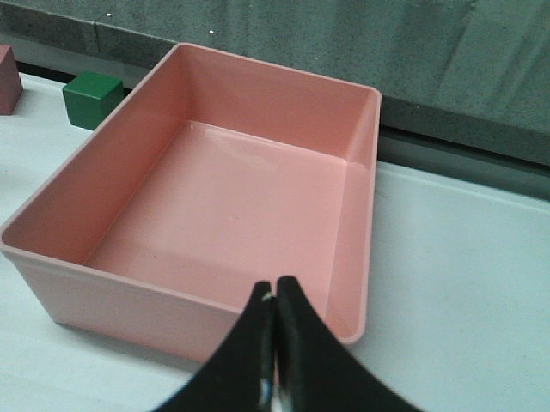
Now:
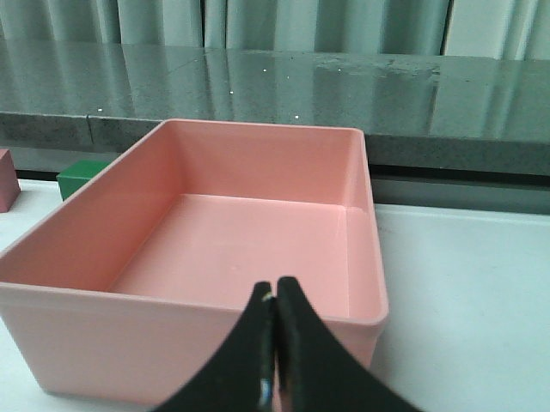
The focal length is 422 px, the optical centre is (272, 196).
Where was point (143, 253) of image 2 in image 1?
[147, 188]
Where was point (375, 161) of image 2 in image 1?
[386, 123]
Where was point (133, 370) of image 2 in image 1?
[135, 325]
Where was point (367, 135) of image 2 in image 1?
[384, 96]
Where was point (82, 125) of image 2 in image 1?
[88, 32]
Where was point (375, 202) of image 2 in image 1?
[377, 158]
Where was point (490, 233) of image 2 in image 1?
[477, 211]
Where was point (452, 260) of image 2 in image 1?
[435, 236]
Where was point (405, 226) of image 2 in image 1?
[400, 191]
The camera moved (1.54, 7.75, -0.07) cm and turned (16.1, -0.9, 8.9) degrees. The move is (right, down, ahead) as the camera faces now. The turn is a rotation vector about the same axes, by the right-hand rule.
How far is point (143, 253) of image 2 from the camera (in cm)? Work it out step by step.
Same point in image 1: (147, 188)
Lens distortion: small
With the camera's turn undone = (147, 188) rotated by (-16.1, 0.9, -8.9) degrees = (159, 329)
Shift in y = 329 − 253 = 76 px
Pixels from centre = 329 − 196 = 133 px
Depth = (focal length × move down − pixels from centre × move ahead) / shift = (422 × 7.75 − 133 × (-0.07)) / 76 = (3270.5 − (-9.31)) / 76 = 3279.81 / 76 = 43.2 cm
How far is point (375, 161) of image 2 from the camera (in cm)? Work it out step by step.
Same point in image 1: (386, 123)
Lens distortion: small
With the camera's turn undone = (386, 123) rotated by (-16.1, 0.9, -8.9) degrees = (388, 225)
Shift in y = 225 − 161 = 64 px
Pixels from centre = 225 − 196 = 29 px
Depth = (focal length × move down − pixels from centre × move ahead) / shift = (422 × 7.75 − 29 × (-0.07)) / 64 = (3270.5 − (-2.03)) / 64 = 3272.53 / 64 = 51.1 cm
